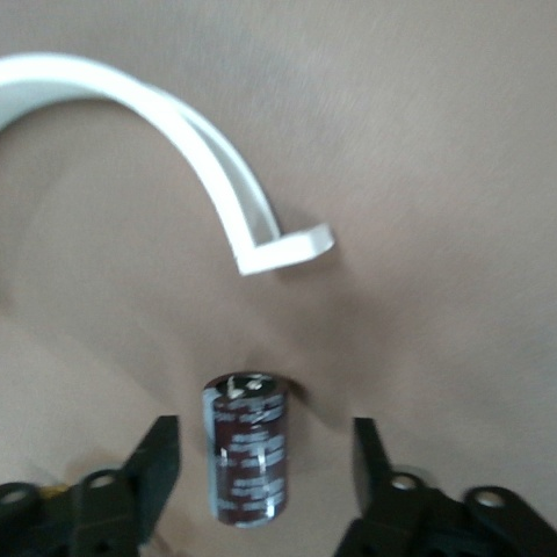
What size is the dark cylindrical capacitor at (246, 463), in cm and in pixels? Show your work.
True span ≈ 5.2 cm
Edges: (246, 373), (246, 526)
Apparent span = 526 − 373 = 153 px
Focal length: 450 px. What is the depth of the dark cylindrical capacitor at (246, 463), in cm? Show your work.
Distance = focal length × true span / apparent span = 450 × 5.2 / 153 = 15.3 cm
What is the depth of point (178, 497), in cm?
19.1
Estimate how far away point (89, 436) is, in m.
0.195
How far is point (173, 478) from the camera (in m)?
0.151
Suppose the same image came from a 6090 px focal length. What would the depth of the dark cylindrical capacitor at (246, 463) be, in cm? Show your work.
Distance = focal length × true span / apparent span = 6090 × 5.2 / 153 = 207.0 cm
